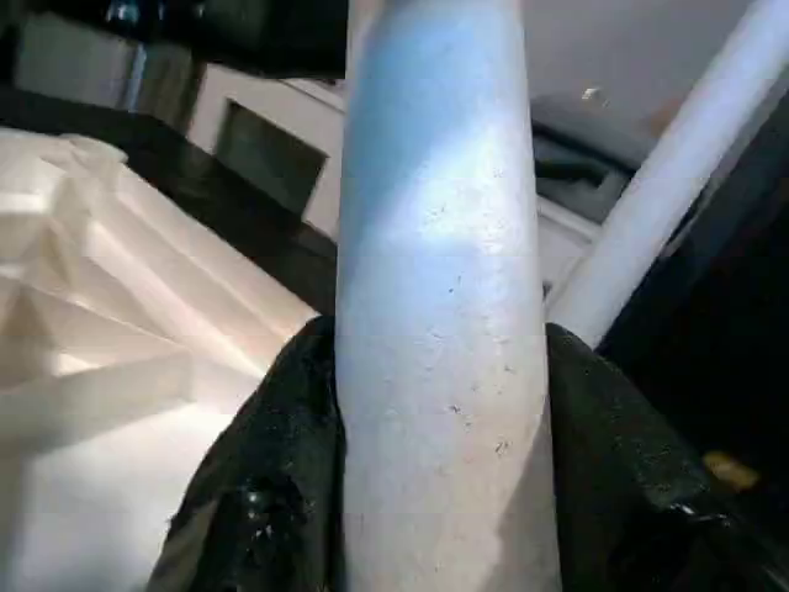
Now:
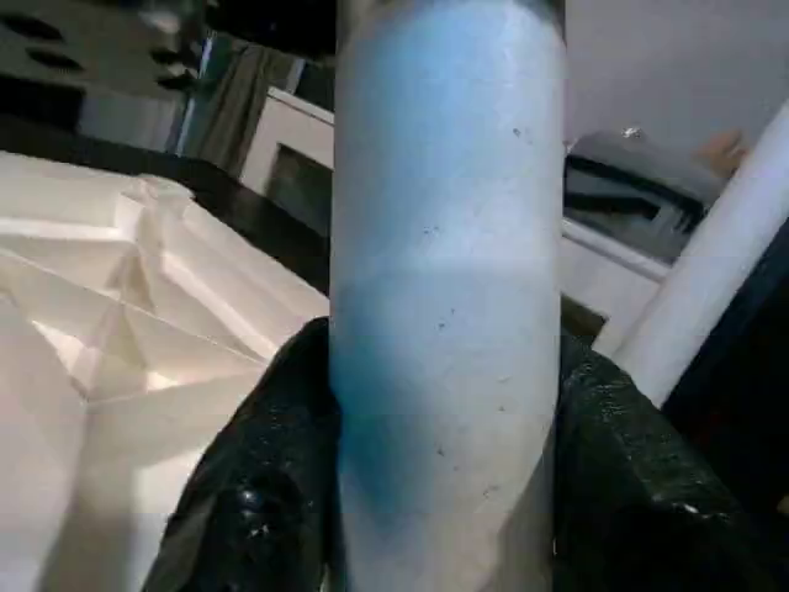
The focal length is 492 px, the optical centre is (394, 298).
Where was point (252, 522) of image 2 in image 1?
on the gripper
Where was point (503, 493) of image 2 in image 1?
moved
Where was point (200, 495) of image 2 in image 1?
on the gripper
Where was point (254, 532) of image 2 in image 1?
on the gripper
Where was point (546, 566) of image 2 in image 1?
on the gripper
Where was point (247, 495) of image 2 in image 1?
on the gripper
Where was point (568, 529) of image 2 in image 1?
on the gripper
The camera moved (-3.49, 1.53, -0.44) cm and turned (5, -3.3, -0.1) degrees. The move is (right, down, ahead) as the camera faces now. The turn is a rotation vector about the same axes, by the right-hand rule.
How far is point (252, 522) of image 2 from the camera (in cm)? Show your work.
Match in image 1: it moves with the camera, so can't triangulate
Estimated depth ≈ 6.0 cm
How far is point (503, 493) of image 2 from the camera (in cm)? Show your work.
Match in image 1: it moved, so can't triangulate
Estimated depth ≈ 7.8 cm
